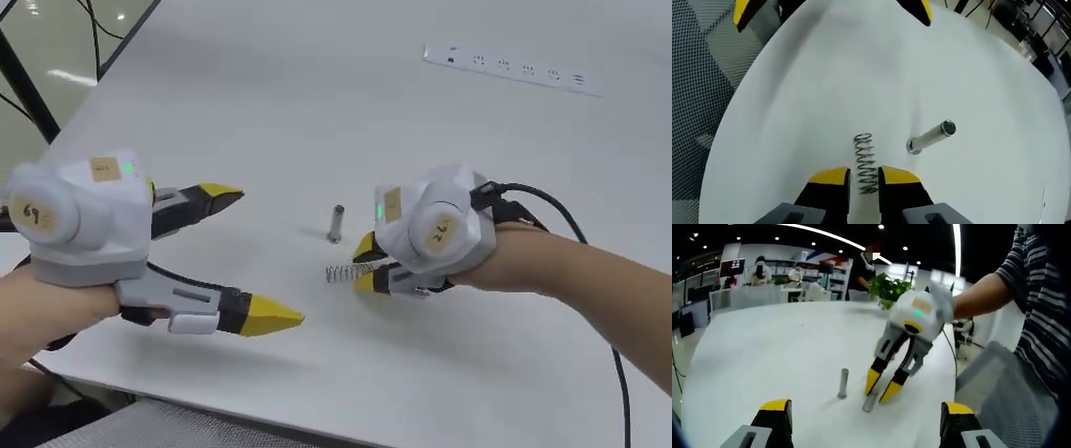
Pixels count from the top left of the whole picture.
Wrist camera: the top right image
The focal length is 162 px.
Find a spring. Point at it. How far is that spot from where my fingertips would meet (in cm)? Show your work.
Where the fingertips would meet: pixel (863, 171), depth ≈ 12.5 cm
Spring: pixel (864, 151), depth ≈ 13.5 cm
Ahead = object depth - fingertip depth = 13.5 - 12.5 = 1.0 cm
Right of the fingertips ≈ 0.1 cm
Down from the fingertips ≈ -1.5 cm
Total distance = sqrt(ahead^2 + right^2 + down^2) = sqrt(1.0^2 + 0.1^2 + (-1.5)^2) = 1.8 cm
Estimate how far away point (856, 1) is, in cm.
26.5
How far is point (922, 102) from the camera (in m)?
0.169
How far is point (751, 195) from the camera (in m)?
0.097
